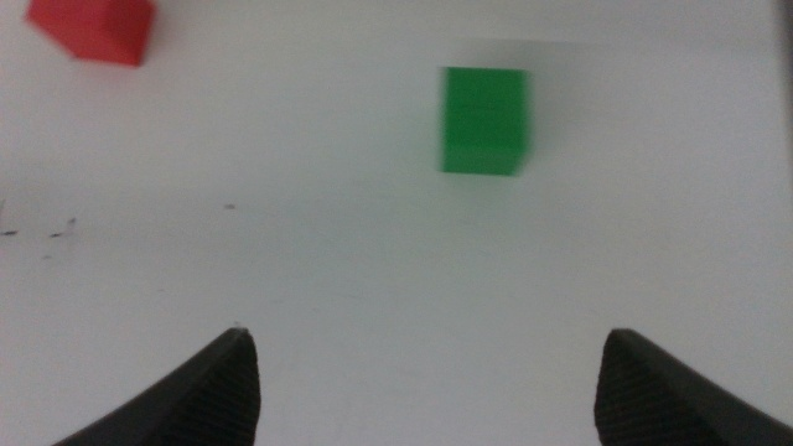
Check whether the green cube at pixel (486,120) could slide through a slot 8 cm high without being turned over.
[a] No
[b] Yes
[b]
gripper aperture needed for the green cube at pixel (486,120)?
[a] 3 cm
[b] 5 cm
[b]
